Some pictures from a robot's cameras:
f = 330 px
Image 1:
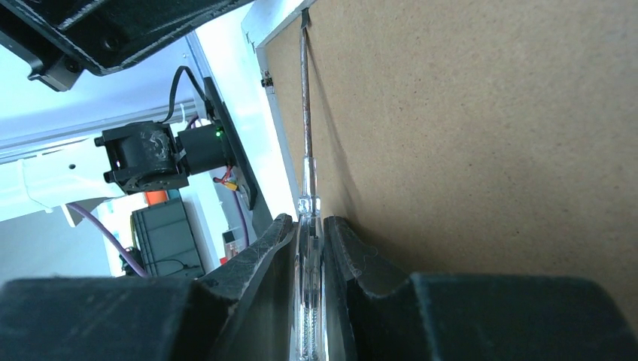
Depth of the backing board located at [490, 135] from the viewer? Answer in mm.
The distance between the lens and the backing board located at [490, 135] is 67 millimeters.
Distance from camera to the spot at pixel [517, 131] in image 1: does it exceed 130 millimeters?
no
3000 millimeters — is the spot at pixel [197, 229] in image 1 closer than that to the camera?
yes
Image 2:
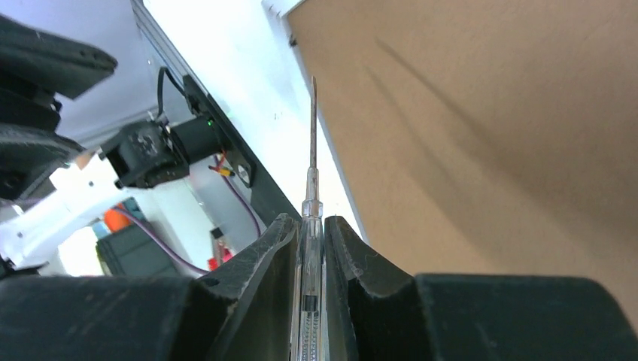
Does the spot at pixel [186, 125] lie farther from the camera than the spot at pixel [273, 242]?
yes
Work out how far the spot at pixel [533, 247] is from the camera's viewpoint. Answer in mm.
The spot at pixel [533, 247] sits 155 millimeters from the camera.
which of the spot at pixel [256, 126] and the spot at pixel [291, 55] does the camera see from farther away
Between the spot at pixel [256, 126] and the spot at pixel [291, 55], the more distant from the lens is the spot at pixel [256, 126].
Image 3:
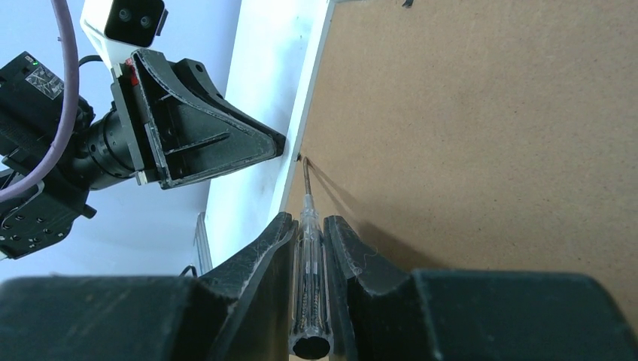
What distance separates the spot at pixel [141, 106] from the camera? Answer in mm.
The distance between the lens and the spot at pixel [141, 106] is 236 millimeters.
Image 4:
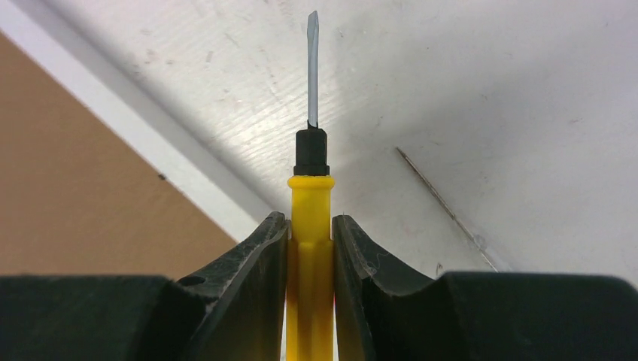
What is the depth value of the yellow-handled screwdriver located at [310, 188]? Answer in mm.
The yellow-handled screwdriver located at [310, 188] appears at a camera distance of 123 millimeters.
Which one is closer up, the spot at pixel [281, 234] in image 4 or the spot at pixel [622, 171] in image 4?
For the spot at pixel [281, 234] in image 4 versus the spot at pixel [622, 171] in image 4, closer to the camera is the spot at pixel [281, 234] in image 4.
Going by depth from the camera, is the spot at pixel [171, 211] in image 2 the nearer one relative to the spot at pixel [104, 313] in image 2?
no
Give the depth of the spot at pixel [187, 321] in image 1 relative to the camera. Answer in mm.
The distance between the lens and the spot at pixel [187, 321] in image 1 is 31 millimeters.
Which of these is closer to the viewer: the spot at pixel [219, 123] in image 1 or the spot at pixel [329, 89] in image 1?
Checking the spot at pixel [219, 123] in image 1 against the spot at pixel [329, 89] in image 1, the one with less depth is the spot at pixel [329, 89] in image 1.
